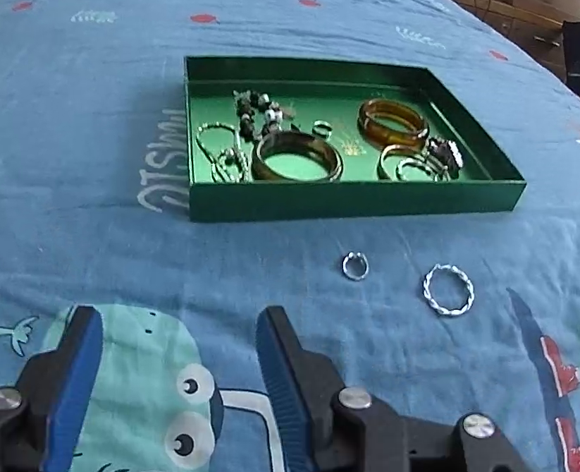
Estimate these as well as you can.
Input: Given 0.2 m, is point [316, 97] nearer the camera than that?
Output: no
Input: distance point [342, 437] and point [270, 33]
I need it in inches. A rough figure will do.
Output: approx. 24 in
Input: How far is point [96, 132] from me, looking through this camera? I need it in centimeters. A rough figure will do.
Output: approx. 36 cm
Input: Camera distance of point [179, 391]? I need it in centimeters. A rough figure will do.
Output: approx. 22 cm
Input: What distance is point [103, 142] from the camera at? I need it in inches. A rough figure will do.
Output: approx. 14 in
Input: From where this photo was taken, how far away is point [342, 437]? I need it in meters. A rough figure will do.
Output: approx. 0.08 m
